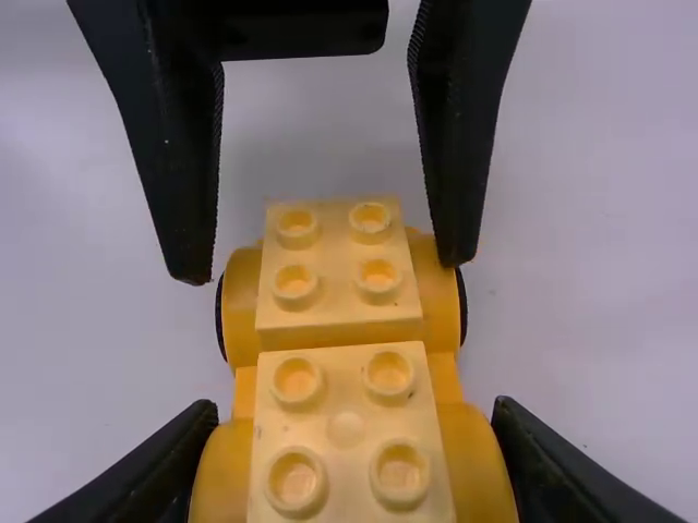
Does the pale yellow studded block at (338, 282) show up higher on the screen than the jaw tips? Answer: Yes.
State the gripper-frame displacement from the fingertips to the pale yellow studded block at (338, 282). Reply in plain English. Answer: To get to the pale yellow studded block at (338, 282): 0.3 centimetres left, 3.2 centimetres up and 0.6 centimetres forward.
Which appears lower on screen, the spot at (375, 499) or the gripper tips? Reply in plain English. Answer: The spot at (375, 499) is lower in the shot.
